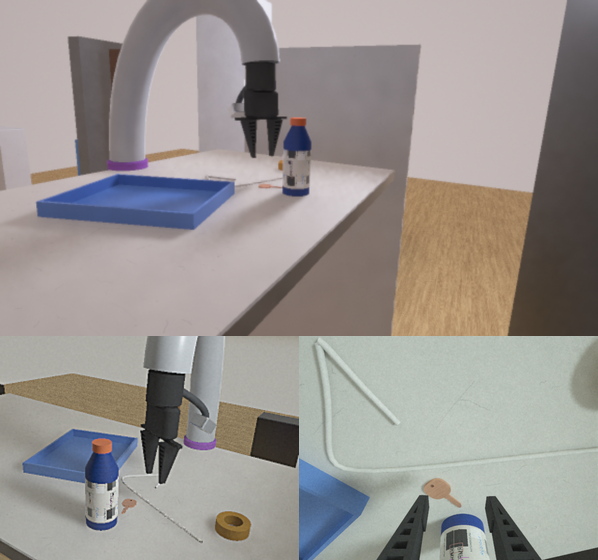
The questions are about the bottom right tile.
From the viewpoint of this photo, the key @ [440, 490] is 18cm away.
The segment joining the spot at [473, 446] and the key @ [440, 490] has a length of 6cm.
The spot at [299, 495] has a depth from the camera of 19cm.
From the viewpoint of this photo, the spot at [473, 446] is 16cm away.
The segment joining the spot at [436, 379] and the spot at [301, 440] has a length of 13cm.
